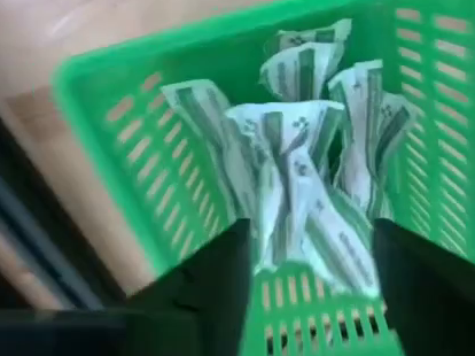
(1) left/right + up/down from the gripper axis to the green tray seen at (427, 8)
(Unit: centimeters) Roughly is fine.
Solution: 3 cm to the right, then 6 cm up.
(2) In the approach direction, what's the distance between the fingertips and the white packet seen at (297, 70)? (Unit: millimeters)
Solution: ~32 mm.
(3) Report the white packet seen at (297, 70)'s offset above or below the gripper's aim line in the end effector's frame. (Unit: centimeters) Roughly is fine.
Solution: 4 cm up.
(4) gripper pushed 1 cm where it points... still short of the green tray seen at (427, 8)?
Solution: Yes.
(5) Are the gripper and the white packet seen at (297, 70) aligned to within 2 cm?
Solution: No.
